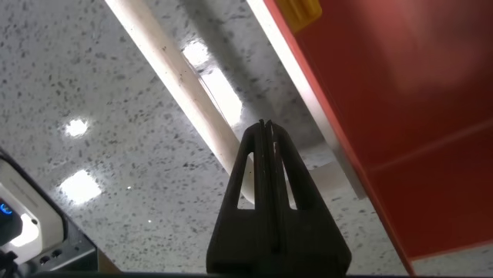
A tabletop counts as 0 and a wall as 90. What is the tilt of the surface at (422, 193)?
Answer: 71°
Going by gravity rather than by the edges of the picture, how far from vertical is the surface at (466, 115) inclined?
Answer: 83°
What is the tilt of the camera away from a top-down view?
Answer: 26°
